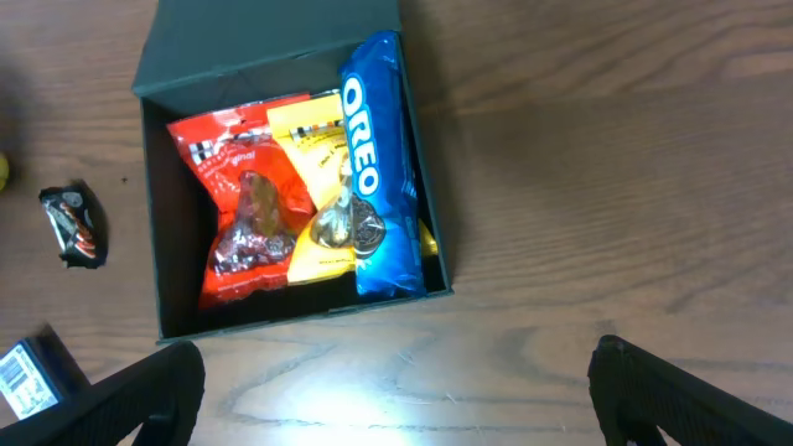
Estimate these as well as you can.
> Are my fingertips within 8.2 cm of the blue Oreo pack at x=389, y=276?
No
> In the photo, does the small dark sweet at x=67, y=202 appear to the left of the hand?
Yes
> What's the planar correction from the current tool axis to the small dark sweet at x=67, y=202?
Left: 28.8 cm, then down: 5.9 cm
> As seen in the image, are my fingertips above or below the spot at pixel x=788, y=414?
Above
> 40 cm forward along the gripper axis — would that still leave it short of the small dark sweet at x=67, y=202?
No
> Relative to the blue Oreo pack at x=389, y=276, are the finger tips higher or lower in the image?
Lower
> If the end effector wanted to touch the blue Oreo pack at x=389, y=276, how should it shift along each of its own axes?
Left: 0.3 cm, then down: 6.1 cm, then forward: 13.6 cm
